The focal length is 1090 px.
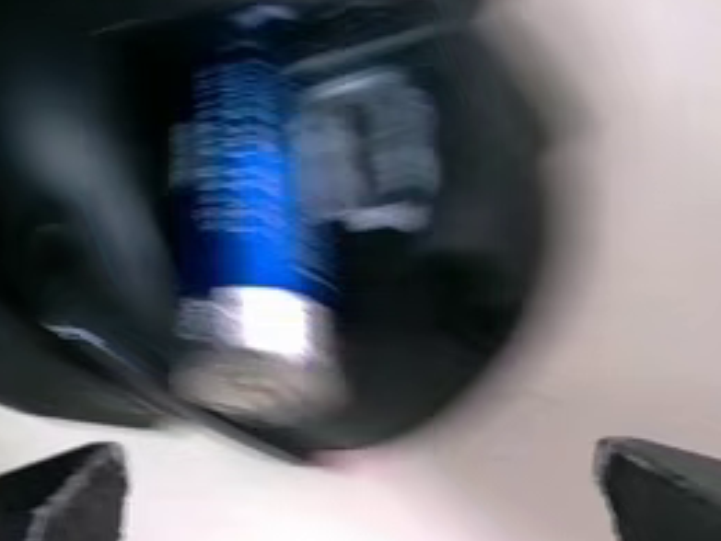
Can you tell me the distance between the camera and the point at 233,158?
114 millimetres

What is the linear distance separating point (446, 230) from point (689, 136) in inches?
1.29

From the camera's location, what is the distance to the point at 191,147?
0.12 m

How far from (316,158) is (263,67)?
1.1cm

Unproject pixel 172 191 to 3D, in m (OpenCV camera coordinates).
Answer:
(-0.020, -0.008, 0.116)

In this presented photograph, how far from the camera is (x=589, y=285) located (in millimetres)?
127

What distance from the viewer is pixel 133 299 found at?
4.52 inches

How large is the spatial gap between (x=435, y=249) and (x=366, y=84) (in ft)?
0.06

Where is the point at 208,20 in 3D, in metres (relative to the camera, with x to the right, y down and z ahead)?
(-0.016, -0.026, 0.116)

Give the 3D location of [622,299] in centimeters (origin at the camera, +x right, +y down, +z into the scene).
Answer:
(2.9, 0.4, 12.5)

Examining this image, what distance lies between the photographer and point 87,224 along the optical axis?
11.5 cm

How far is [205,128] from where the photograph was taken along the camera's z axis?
11.6 centimetres

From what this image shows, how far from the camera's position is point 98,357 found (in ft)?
0.39

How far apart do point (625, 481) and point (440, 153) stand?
1.52 inches

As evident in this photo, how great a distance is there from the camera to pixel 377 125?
0.12m

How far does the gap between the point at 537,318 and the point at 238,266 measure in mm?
37

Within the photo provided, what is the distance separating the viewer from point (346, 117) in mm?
117
